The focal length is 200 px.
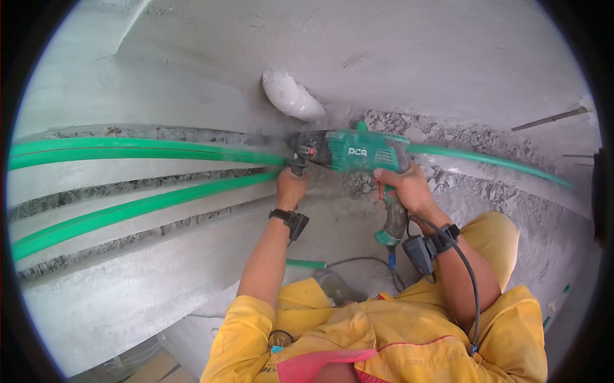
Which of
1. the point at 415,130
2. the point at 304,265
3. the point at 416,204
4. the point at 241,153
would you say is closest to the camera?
the point at 416,204

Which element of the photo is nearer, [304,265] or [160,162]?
[160,162]

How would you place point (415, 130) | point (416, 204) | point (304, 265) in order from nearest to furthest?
point (416, 204) < point (415, 130) < point (304, 265)

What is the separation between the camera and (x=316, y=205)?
2.172 feet

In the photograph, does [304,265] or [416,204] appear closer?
[416,204]

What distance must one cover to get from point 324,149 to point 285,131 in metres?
0.251

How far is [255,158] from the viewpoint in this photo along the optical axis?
40.3 cm

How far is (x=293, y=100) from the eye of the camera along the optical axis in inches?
15.78

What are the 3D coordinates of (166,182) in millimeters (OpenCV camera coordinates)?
(-299, -32, 340)

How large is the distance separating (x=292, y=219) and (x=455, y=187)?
536 millimetres

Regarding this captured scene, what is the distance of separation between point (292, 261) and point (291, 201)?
390mm

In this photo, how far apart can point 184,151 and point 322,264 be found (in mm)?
578

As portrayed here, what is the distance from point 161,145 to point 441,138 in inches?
28.12

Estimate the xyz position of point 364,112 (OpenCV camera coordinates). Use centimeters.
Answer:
(18.5, -27.4, 56.7)

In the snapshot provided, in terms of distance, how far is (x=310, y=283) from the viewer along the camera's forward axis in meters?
0.531

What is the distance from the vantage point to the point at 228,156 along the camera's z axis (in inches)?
13.10

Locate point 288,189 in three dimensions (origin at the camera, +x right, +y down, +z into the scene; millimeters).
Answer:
(-44, -19, 465)

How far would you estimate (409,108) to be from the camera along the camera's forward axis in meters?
0.475

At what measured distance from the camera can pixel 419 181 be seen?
0.909 ft

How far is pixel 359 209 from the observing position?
59.1 cm

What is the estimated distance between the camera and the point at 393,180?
294 mm

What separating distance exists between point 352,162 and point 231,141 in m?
0.348
